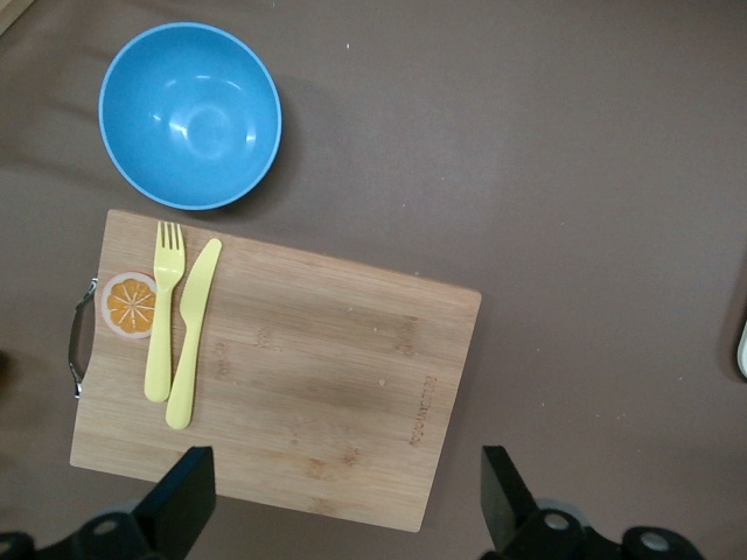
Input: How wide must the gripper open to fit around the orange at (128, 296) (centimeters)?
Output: 4.6 centimeters
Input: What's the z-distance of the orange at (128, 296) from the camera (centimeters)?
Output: 38.8 centimeters
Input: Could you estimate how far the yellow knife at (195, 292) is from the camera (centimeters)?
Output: 38.8 centimeters
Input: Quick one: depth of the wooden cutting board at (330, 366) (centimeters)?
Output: 40.3 centimeters
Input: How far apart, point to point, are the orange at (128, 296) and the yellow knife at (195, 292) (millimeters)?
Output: 58 millimeters
